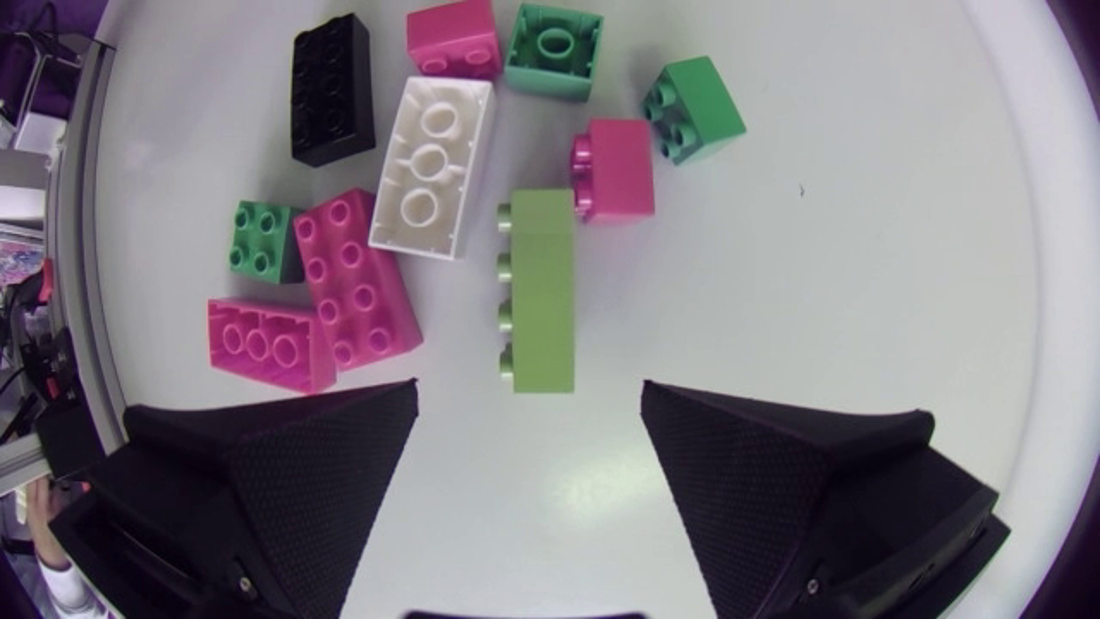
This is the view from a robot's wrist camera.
Which way would a fan aimed from the lime brick at (537, 217) at the green small brick at (265, 258) push the air, right or left as seen by the camera?
Left

Would choosing the lime brick at (537, 217) be an error if the request was for whichever of the lime brick at (537, 217) and the green small brick at (265, 258) is further right in the image?
No

